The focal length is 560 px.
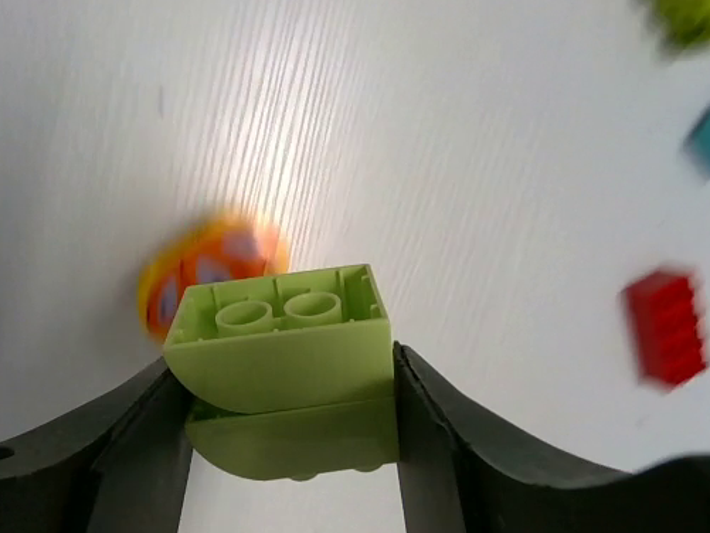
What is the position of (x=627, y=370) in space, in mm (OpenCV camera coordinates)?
(164, 63, 341)

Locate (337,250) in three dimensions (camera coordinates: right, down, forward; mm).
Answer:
(-8, -8, 265)

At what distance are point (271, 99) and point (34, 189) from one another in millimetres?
105

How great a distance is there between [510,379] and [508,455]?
9.66 inches

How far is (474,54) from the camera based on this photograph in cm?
27.8

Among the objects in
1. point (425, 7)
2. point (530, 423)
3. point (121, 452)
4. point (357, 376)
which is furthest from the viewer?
point (530, 423)

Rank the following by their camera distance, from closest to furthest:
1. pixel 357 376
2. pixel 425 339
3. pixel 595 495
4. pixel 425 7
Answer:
pixel 595 495, pixel 357 376, pixel 425 7, pixel 425 339

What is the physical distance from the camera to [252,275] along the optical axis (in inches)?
8.54

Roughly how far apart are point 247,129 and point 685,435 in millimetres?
337

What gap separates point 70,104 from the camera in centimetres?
21.7

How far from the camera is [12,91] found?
0.685 ft

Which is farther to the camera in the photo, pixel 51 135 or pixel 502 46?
pixel 502 46

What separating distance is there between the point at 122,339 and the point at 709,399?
0.36 meters

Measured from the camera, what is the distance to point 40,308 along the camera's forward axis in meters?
0.22

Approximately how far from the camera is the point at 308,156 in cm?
25.4

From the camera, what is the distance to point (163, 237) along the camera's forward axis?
0.774ft

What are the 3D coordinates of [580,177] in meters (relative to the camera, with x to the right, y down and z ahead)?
(0.121, -0.048, 0.310)

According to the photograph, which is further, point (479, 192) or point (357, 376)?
point (479, 192)

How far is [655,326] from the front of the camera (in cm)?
32.0

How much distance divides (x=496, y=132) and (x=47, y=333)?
0.23m

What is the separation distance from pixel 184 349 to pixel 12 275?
0.15m

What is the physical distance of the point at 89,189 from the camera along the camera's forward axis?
0.22 metres

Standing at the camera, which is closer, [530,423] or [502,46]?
[502,46]
